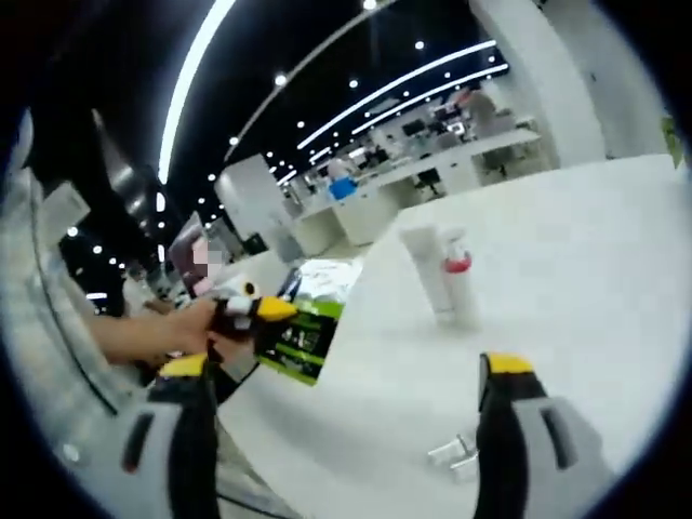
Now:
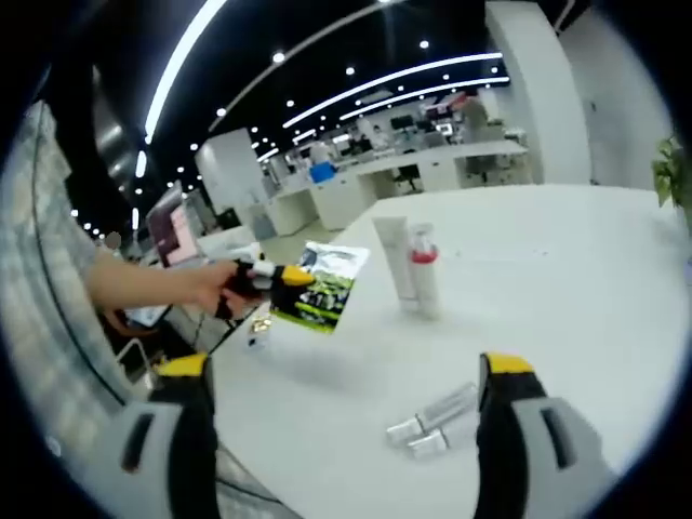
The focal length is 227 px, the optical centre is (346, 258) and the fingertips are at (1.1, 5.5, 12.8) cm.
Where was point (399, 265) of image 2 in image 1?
[432, 276]
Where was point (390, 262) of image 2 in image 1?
[422, 274]
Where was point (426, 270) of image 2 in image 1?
[461, 279]
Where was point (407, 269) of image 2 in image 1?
[441, 280]
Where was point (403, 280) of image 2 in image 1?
[438, 292]
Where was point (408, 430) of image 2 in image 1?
[450, 452]
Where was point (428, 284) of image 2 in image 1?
[464, 293]
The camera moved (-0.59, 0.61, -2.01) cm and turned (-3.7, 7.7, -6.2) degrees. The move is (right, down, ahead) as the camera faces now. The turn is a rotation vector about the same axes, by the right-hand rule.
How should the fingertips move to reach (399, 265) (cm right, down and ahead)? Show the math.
In image 1: (432, 276)
Lens distortion: small
Corrected for the turn = (432, 276) rotated by (3.7, -7.7, 6.2) degrees = (397, 268)
Parallax in y = 268 - 265 = 3 px, too small to triangulate
Estimated depth ≈ 36.1 cm
Right of the camera ≈ 8.6 cm
Down from the camera ≈ 1.2 cm
From the fingertips = (right, down, depth) - fingertips = (8.6, 1.2, 36.1) - (1.1, 5.5, 12.8) = (7.5, -4.3, 23.3) cm
Between the fingers? no
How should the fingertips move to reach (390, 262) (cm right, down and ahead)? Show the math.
In image 1: (422, 274)
Lens distortion: small
Corrected for the turn = (422, 274) rotated by (3.7, -7.7, 6.2) degrees = (388, 265)
Parallax in y = 265 - 262 = 3 px, too small to triangulate
Estimated depth ≈ 36.8 cm
Right of the camera ≈ 7.3 cm
Down from the camera ≈ 0.7 cm
From the fingertips = (right, down, depth) - fingertips = (7.3, 0.7, 36.8) - (1.1, 5.5, 12.8) = (6.2, -4.8, 24.0) cm
Between the fingers? no
